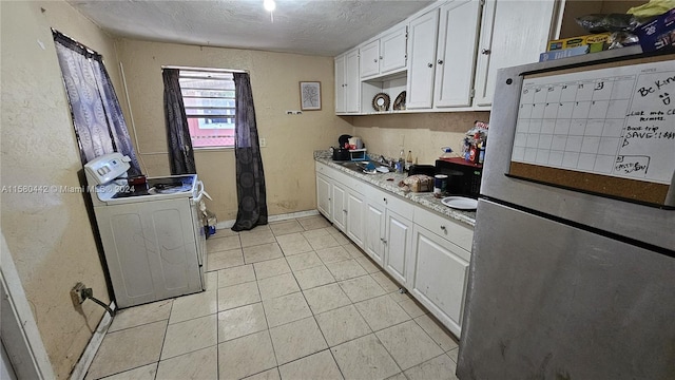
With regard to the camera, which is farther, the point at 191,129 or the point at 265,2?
the point at 191,129

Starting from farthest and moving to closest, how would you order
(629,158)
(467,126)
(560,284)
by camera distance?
(467,126)
(560,284)
(629,158)

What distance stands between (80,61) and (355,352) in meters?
2.80

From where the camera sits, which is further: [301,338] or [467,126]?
[467,126]

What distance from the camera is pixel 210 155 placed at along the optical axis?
3318mm

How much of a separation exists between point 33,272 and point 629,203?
7.65 ft

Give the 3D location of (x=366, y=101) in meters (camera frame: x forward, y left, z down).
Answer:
(3.12, -0.34, -1.03)

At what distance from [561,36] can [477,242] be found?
1093mm

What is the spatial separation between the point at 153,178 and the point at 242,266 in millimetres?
1189

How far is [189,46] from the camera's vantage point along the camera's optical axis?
117 inches

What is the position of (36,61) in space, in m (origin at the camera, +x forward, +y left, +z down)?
(1.47, 1.66, -0.71)

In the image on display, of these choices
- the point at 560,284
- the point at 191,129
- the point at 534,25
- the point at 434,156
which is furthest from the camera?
the point at 191,129

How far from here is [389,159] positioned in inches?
124

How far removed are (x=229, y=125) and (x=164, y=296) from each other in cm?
207

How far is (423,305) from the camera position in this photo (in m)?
1.97

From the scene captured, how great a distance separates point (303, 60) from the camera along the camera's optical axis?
137 inches

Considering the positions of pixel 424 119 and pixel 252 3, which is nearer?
pixel 252 3

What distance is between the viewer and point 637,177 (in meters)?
0.69

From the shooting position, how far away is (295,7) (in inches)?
79.9

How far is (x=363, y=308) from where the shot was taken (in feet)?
6.75

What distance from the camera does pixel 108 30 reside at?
248 centimetres

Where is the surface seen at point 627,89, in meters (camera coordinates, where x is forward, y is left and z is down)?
(0.70, -0.76, -0.26)

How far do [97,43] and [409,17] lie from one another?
2.72 metres
